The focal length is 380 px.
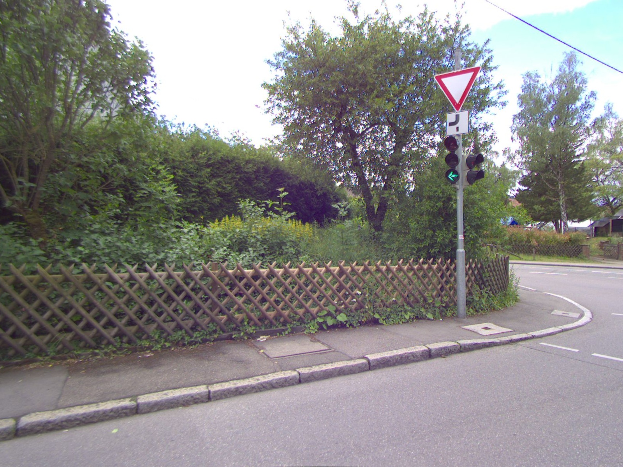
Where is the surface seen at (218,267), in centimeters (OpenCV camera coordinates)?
(-126, 44, 526)

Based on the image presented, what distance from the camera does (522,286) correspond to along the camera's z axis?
38.4ft

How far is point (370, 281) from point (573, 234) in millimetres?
30120

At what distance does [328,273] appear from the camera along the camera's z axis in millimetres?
6177

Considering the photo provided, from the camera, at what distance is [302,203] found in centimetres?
1268

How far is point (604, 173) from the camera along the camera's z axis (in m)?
42.0

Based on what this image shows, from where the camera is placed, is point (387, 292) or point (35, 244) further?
point (387, 292)

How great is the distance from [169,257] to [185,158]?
4142mm

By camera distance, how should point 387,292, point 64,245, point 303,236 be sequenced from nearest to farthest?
1. point 64,245
2. point 387,292
3. point 303,236

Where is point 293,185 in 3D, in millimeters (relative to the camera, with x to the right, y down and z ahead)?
(-571, -1478, 12389)

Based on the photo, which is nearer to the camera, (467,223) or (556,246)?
(467,223)

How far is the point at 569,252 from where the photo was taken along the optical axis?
29107mm

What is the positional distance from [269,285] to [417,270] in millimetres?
2932

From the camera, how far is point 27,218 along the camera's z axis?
206 inches

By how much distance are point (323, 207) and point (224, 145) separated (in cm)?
471

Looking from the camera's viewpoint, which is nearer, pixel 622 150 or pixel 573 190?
pixel 573 190

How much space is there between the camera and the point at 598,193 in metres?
40.0

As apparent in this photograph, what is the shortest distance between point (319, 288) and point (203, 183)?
14.3ft

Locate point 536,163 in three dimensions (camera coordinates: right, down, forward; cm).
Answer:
(2107, -634, 3524)

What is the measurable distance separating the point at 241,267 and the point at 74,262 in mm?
2197

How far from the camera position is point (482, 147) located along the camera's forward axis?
923 cm

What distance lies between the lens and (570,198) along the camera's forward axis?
123 feet

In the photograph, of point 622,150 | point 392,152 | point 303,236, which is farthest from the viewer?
point 622,150
